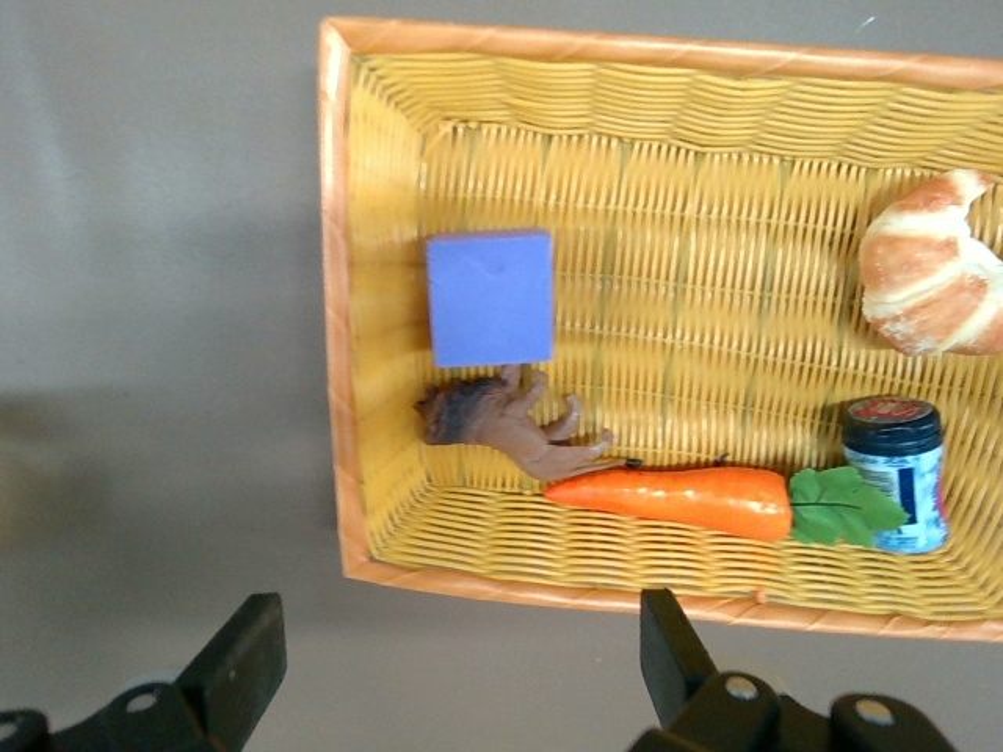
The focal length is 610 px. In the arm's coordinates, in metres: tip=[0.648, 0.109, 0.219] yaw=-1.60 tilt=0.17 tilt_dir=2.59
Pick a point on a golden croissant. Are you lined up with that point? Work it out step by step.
Golden croissant: pixel (931, 281)
Spot straight below the gripper: (511, 394)
Offset right in the image ≈ 0.210 m
Offset up in the image ≈ 0.065 m
Image right, in the arm's axes = (cos(yaw), sin(yaw)) = (cos(-1.60), sin(-1.60)) = (-0.029, -1.000)
Image up, in the arm's axes = (-sin(yaw), cos(yaw)) = (1.000, -0.029)
Move = offset right × image right + offset up × image up = 0.210 × (-0.029, -1.000) + 0.065 × (1.000, -0.029) = (0.059, -0.212) m
New position = tip + move = (0.648, 0.109) + (0.059, -0.212) = (0.707, -0.103) m
Distance to move = √(0.059² + (-0.212)²) = 0.220 m
Lined up (within 0.02 m)? 0.220 ≥ 0.02, so no
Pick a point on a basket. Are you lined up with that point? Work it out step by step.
Basket: pixel (706, 179)
Spot straight below the gripper: (511, 394)
Offset right in the image ≈ 0.107 m
Offset up in the image ≈ 0.116 m
Image right, in the arm's axes = (cos(yaw), sin(yaw)) = (cos(-1.60), sin(-1.60)) = (-0.029, -1.000)
Image up, in the arm's axes = (-sin(yaw), cos(yaw)) = (1.000, -0.029)
Move = offset right × image right + offset up × image up = 0.107 × (-0.029, -1.000) + 0.116 × (1.000, -0.029) = (0.113, -0.110) m
New position = tip + move = (0.648, 0.109) + (0.113, -0.110) = (0.761, -0.001) m
Distance to move = √(0.113² + (-0.110)²) = 0.158 m
Lined up (within 0.02 m)? 0.158 ≥ 0.02, so no
